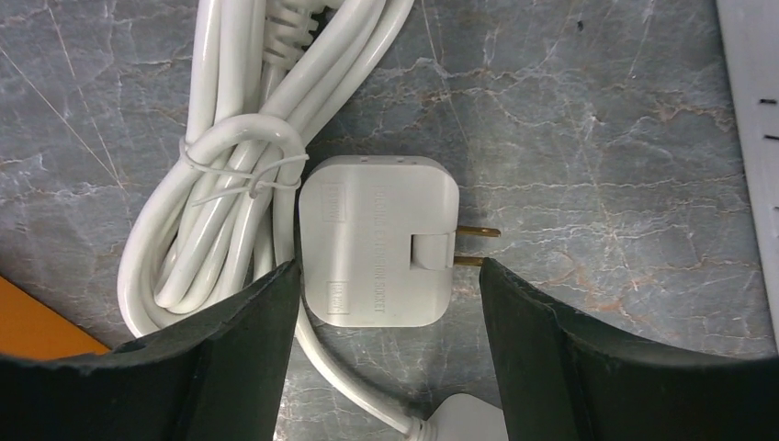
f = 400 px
If the white power strip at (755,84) and the plug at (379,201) traded places, would the plug end up to the right or left of the white power strip?
Right.

Should a person facing the camera turn right to look at the white power strip?
No.

